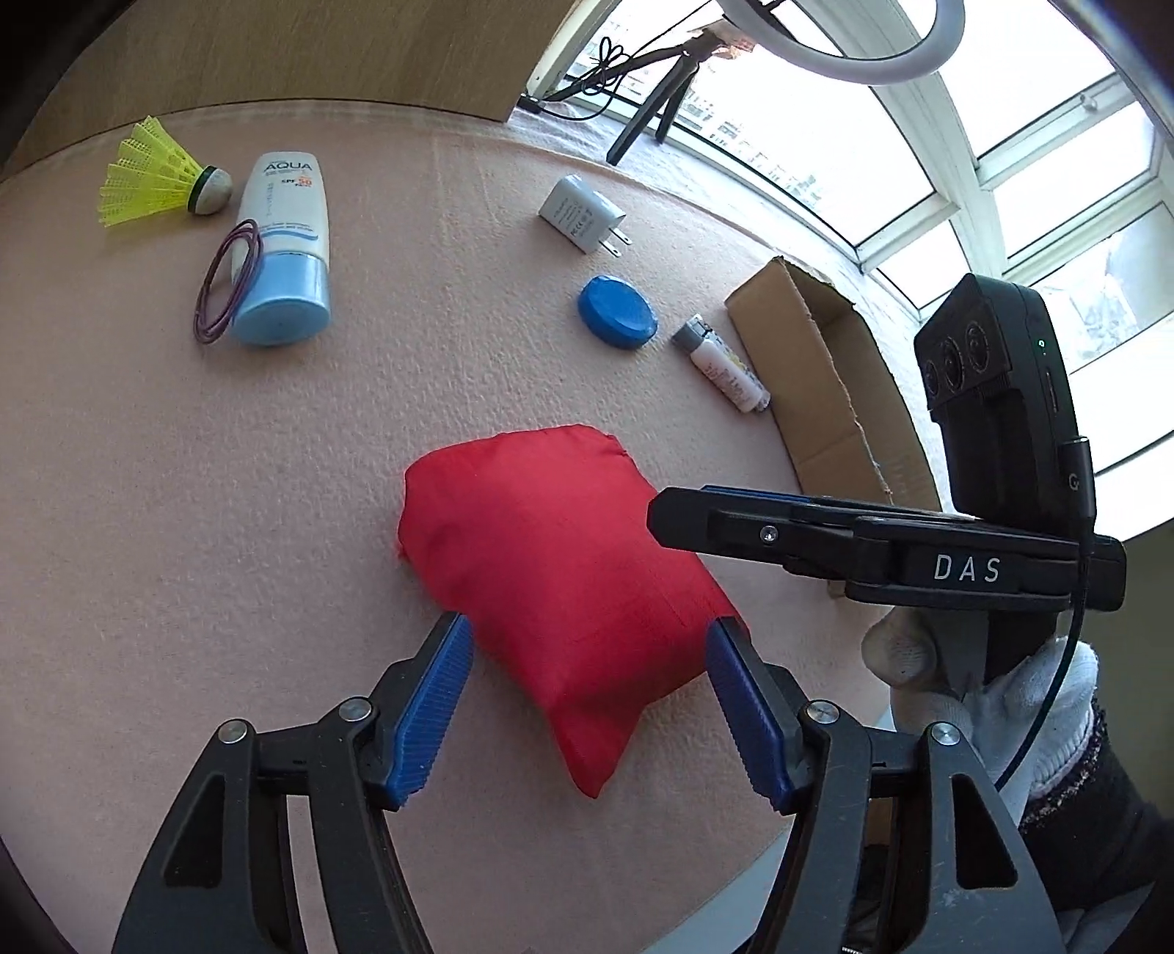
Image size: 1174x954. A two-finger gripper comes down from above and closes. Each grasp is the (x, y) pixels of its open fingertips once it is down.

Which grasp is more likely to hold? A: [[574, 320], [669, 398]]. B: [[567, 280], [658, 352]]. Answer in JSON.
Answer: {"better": "B", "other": "slips"}

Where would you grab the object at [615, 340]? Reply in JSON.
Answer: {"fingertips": [[569, 279], [658, 355]]}

